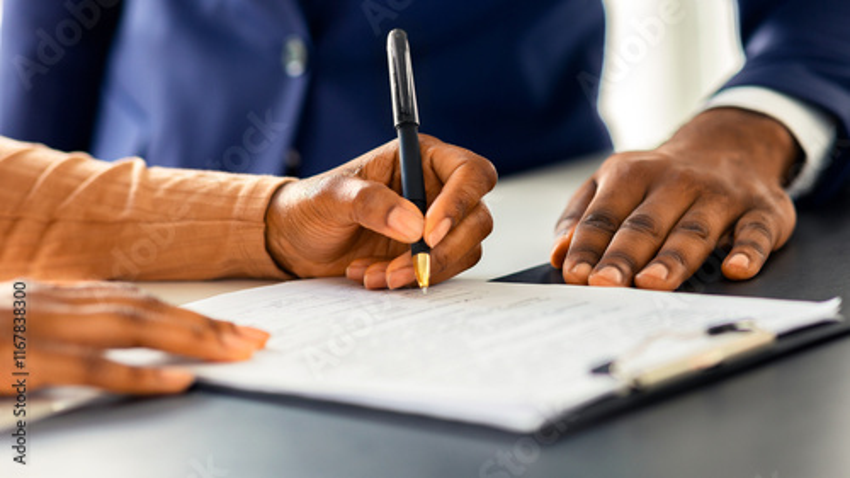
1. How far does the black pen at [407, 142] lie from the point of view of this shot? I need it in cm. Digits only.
64.7
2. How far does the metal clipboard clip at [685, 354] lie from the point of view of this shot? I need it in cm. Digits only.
47.9
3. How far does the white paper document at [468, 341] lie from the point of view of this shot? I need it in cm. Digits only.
51.7
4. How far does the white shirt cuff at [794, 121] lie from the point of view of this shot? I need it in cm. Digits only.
75.6
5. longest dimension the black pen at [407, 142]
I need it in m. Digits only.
0.142
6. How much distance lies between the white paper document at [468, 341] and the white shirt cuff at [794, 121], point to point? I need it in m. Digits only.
0.341
